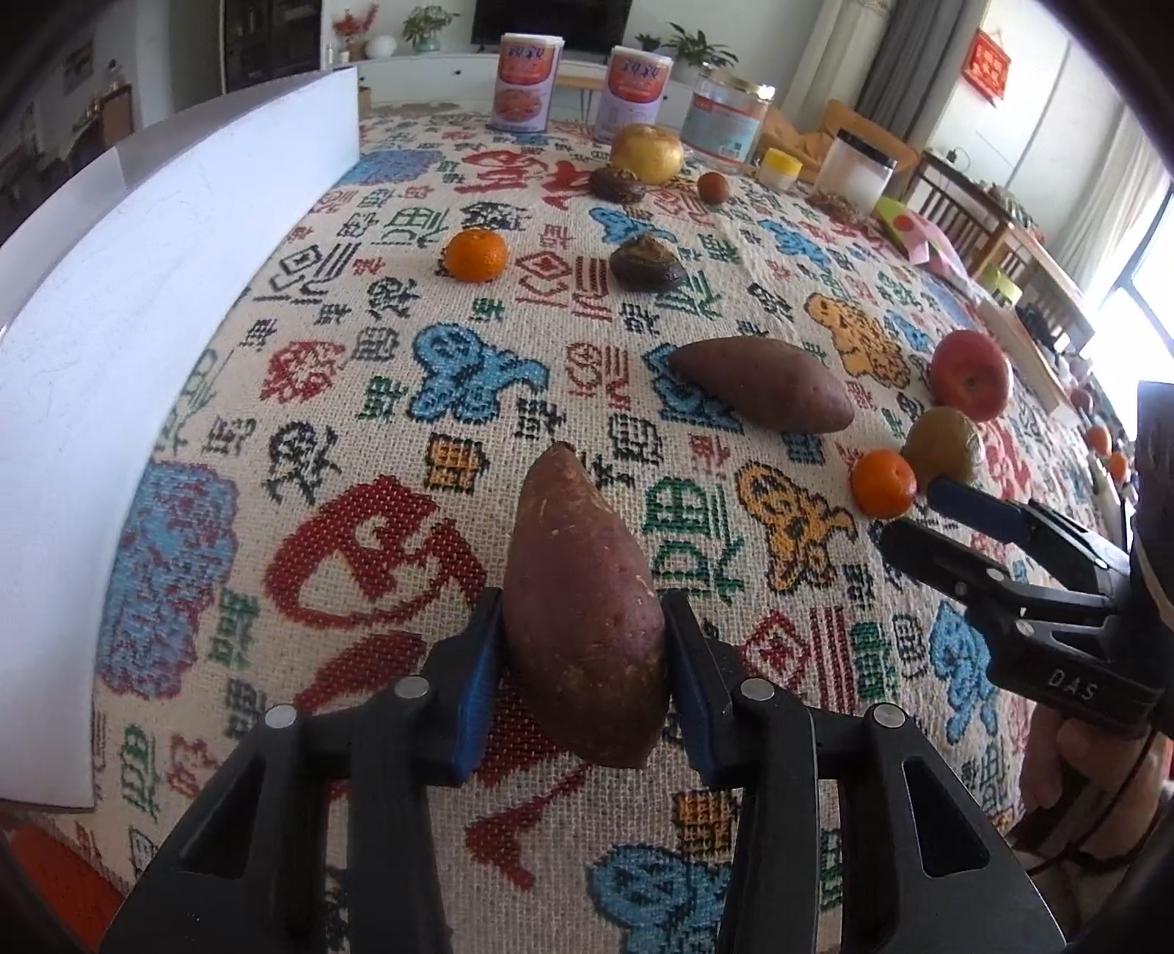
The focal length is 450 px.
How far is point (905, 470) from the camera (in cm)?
16.8
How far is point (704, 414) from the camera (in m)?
0.19
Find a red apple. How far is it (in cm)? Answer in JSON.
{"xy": [963, 382], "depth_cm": 21.9}
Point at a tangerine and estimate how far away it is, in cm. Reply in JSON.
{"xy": [882, 478], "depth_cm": 16.8}
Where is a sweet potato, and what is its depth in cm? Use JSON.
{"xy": [585, 621], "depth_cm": 9.6}
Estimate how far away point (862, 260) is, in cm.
36.4
